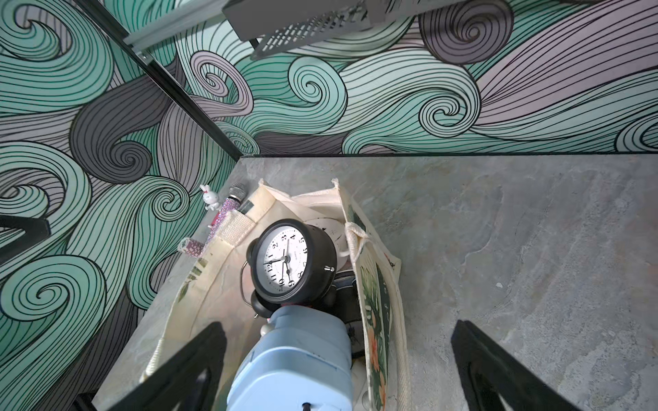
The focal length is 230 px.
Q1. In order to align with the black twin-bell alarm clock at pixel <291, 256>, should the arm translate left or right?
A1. left

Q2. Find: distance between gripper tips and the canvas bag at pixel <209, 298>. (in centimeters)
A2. 24.5 centimeters

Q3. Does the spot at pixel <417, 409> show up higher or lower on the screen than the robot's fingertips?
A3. lower

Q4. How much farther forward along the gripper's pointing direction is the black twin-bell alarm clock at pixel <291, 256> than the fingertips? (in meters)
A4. 0.130 meters

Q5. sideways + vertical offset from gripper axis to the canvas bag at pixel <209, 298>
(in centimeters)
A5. left: 15.4 centimeters, then down: 13.2 centimeters

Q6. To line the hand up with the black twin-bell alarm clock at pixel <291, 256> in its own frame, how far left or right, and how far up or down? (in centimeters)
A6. left: 4.7 centimeters, then down: 6.6 centimeters

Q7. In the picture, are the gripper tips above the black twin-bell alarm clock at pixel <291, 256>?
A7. no

